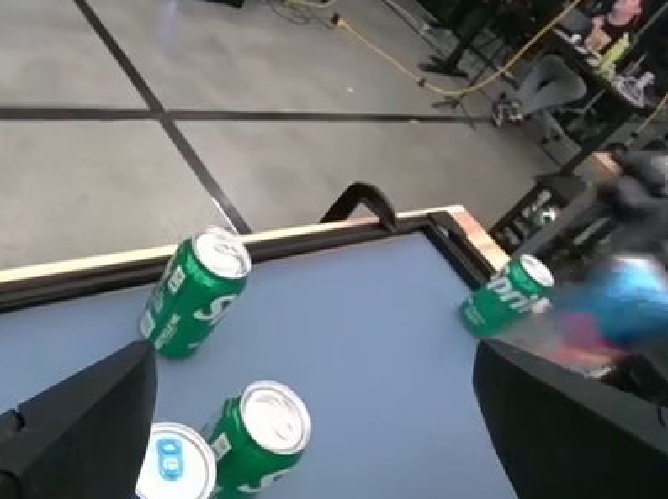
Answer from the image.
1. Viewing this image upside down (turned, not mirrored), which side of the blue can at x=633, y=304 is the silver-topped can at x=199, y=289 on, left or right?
right
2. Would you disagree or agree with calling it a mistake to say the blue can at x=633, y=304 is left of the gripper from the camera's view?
agree
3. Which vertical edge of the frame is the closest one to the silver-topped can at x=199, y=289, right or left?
left
